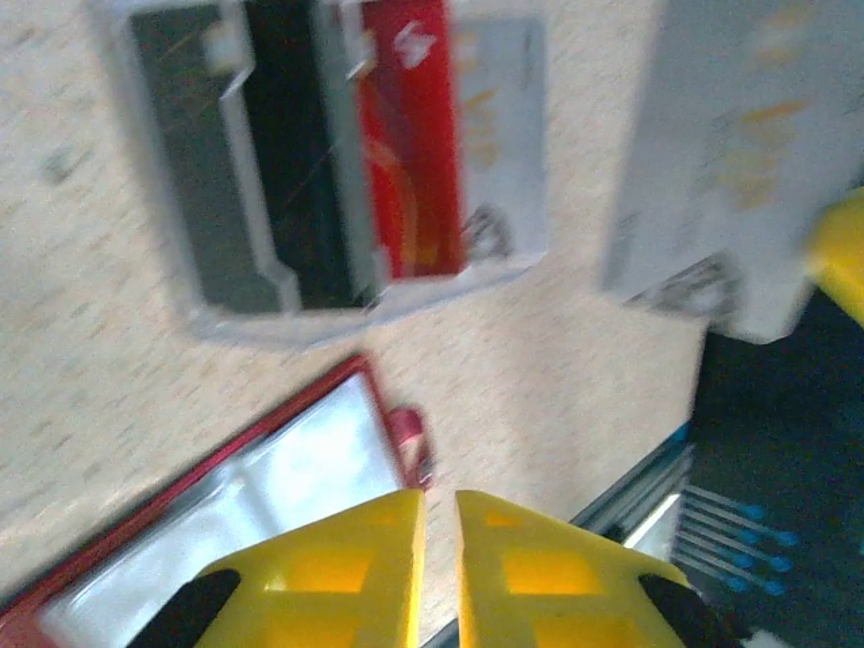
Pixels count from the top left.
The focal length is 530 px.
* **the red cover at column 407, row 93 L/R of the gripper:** left
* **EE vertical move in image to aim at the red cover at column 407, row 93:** up
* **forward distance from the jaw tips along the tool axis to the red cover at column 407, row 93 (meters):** 0.112
